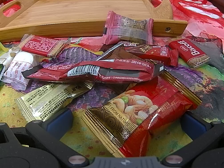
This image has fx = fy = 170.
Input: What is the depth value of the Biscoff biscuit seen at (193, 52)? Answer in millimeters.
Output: 203 millimeters.
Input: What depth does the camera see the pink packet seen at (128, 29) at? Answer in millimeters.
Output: 207 millimeters.
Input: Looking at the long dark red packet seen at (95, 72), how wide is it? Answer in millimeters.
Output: 18 millimeters.
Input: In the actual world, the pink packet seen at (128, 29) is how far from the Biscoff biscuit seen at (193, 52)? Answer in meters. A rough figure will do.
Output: 0.09 meters.
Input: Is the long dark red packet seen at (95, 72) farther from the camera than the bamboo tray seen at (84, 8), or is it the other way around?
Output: The bamboo tray.
